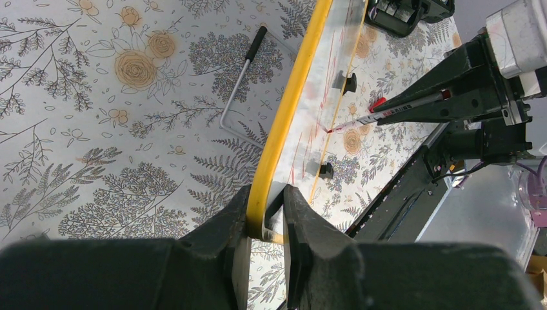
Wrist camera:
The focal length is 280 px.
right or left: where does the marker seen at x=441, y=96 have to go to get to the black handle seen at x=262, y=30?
left

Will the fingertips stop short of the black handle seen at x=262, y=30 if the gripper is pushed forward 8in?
yes

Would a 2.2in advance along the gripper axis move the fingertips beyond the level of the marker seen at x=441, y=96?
no

